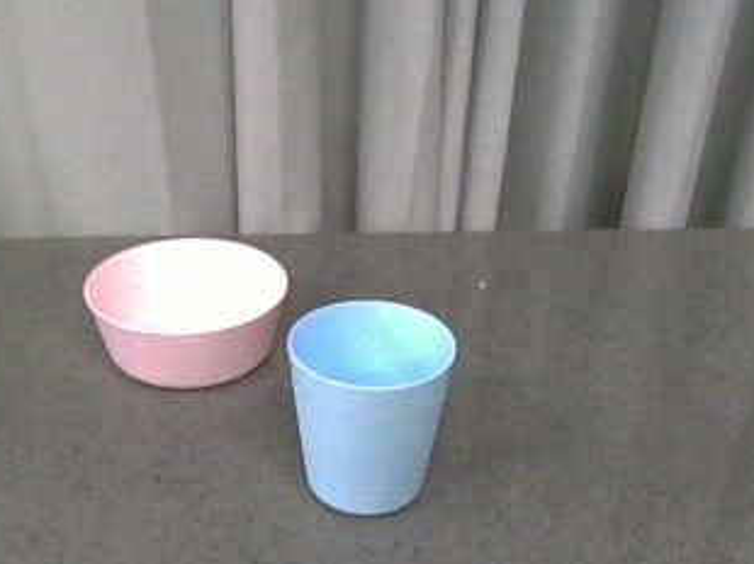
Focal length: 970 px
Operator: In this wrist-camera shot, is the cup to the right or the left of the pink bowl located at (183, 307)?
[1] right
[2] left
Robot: 1
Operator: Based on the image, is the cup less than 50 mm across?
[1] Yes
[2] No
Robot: 2
